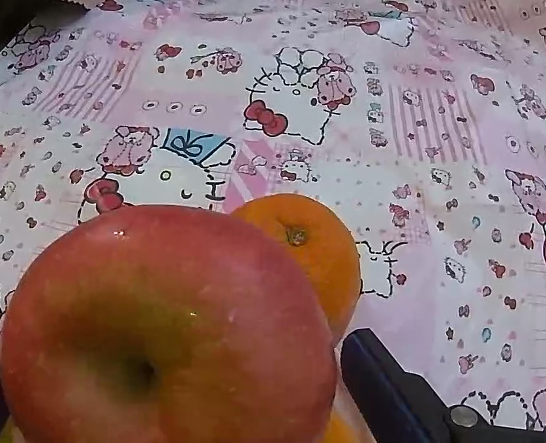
From the camera, the surface at [368, 3] is more distant than the surface at [235, 73] by 15.9 cm.
The z-distance from the camera to the large red apple at pixel [166, 363] is 7.0 cm.
From where the picture was taken, the surface at [337, 305] is about 14.4 cm away.
The distance between the lens and the surface at [201, 27] is 42.1 cm.
The estimated depth of the surface at [227, 151] from the camera is 30.4 cm.
Seen from the camera, the surface at [207, 87] lies at a depth of 35.5 cm.
The distance of the large red apple at pixel [166, 363] from the surface at [288, 62] is about 36.3 cm.
